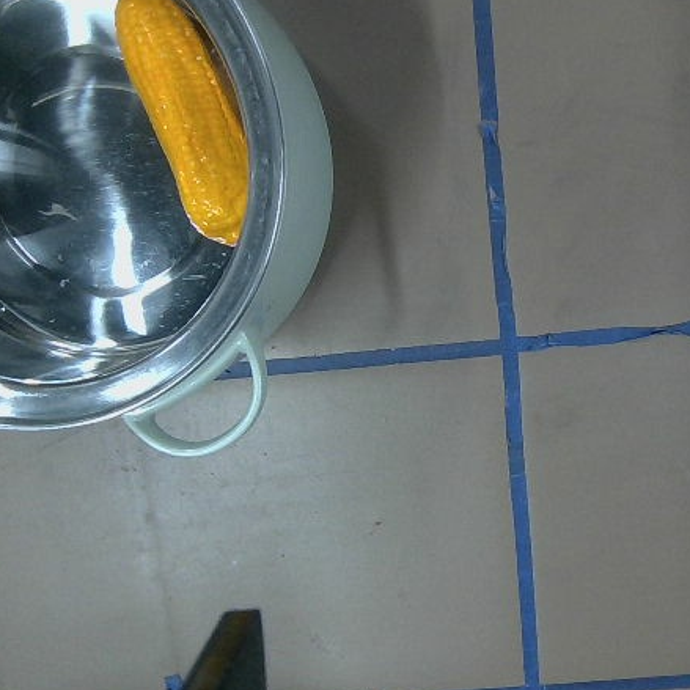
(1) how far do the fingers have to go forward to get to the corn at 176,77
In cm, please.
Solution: roughly 19.8 centimeters
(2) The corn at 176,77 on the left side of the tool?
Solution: yes
